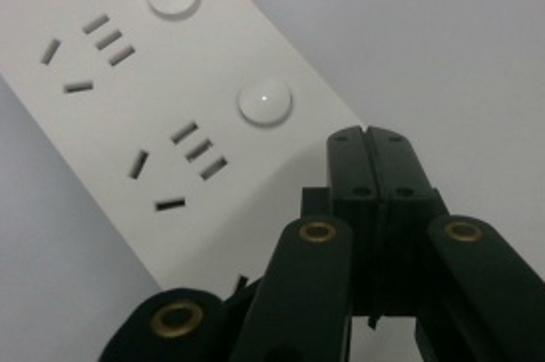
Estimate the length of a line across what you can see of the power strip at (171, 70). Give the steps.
True size ≈ 6.7 cm
Opposite edges: (68, 161), (250, 1)
Size in the image = √((250 - 68)² + (161 - 1)²) = 242 px
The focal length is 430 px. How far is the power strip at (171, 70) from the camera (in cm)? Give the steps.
Depth = focal length × true size / size in the image = 430 × 6.7 / 242 = 11.9 cm
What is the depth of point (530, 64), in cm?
16.3
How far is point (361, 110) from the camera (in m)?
0.15
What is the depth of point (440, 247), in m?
0.07
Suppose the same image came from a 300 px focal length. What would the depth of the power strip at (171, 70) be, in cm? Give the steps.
Depth = focal length × true size / size in the image = 300 × 6.7 / 242 = 8.3 cm
